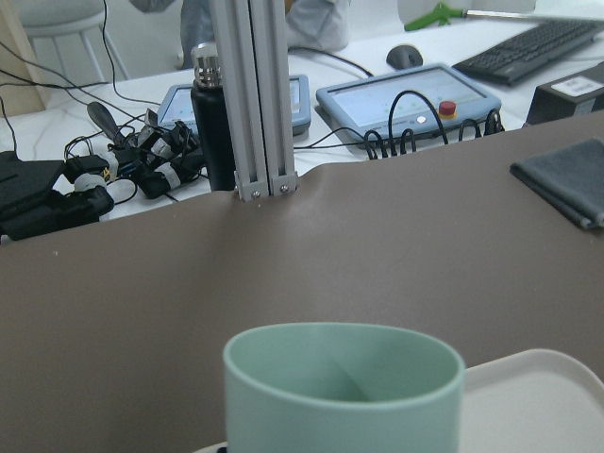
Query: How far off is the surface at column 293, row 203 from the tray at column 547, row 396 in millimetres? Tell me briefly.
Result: Close to 297 millimeters.
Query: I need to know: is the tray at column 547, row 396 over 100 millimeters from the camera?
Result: yes
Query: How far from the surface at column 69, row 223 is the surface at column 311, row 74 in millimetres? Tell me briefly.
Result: About 679 millimeters, straight-line.
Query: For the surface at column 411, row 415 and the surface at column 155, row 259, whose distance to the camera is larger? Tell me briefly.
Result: It would be the surface at column 155, row 259.
